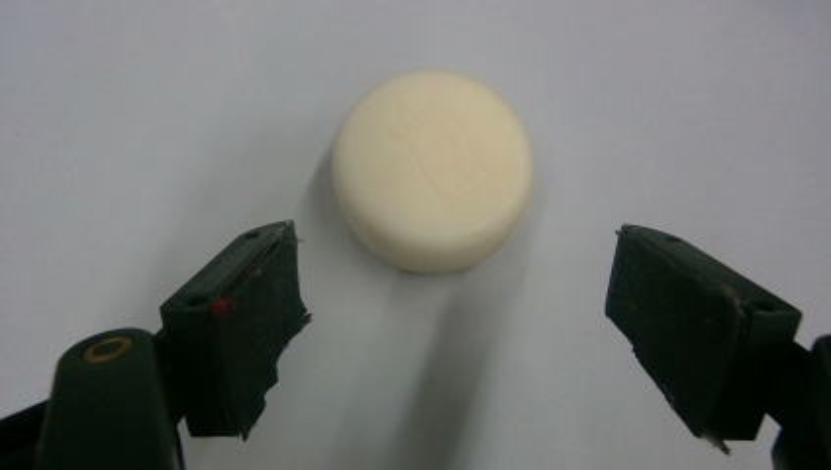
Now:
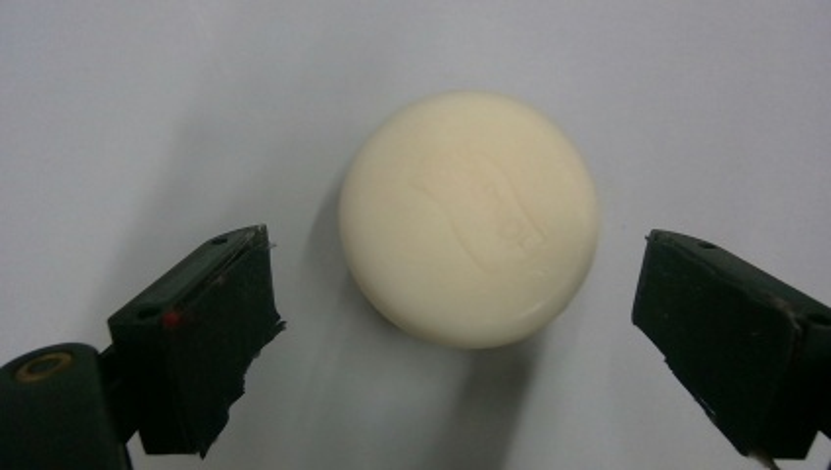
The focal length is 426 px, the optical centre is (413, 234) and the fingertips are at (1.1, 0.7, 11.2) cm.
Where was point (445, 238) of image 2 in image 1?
[413, 172]
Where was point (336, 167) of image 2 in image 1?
[330, 136]
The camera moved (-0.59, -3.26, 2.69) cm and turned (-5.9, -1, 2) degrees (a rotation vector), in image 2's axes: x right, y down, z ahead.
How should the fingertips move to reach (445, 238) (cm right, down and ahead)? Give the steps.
Match in image 1: (413, 172)
Lens distortion: small
With the camera's turn undone = (413, 172) rotated by (5.9, 1, -2) degrees = (418, 126)
Parallax in y = 126 - 238 = -112 px
Pixels from centre = 126 - 234 = -108 px
Depth = (focal length * move down - pixels from centre * move ahead) / parallax = (426 * (-3.26) - (-108) * 2.69) / (-112) = (-1388.76 - (-290.52)) / (-112) = -1098.24 / (-112) = 9.8 cm
Right of the camera = (x - centre x) * depth / focal length = (445 - 413) * 9.8 / 426 = 0.7 cm
Down from the camera = (y - centre y) * depth / focal length = (238 - 234) * 9.8 / 426 = 0.1 cm
From the fingertips = (right, down, depth) - fingertips = (0.7, 0.1, 9.8) - (1.1, 0.7, 11.2) = (-0.4, -0.6, -1.4) cm
Would closing now pinch that exact spot? yes
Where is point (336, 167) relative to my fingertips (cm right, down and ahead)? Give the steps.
Match in image 1: (330, 136)
Lens distortion: small
With the camera's turn undone = (330, 136) rotated by (5.9, 1, -2) degrees = (331, 92)
Parallax in y = 92 - 167 = -75 px
Pixels from centre = 92 - 234 = -142 px
Depth = (focal length * move down - pixels from centre * move ahead) / parallax = (426 * (-3.26) - (-142) * 2.69) / (-75) = (-1388.76 - (-381.98)) / (-75) = -1006.78 / (-75) = 13.4 cm
Right of the camera = (x - centre x) * depth / focal length = (336 - 413) * 13.4 / 426 = -2.4 cm
Down from the camera = (y - centre y) * depth / focal length = (167 - 234) * 13.4 / 426 = -2.1 cm
From the fingertips = (right, down, depth) - fingertips = (-2.4, -2.1, 13.4) - (1.1, 0.7, 11.2) = (-3.5, -2.8, 2.2) cm
Would closing now pinch that exact spot? no
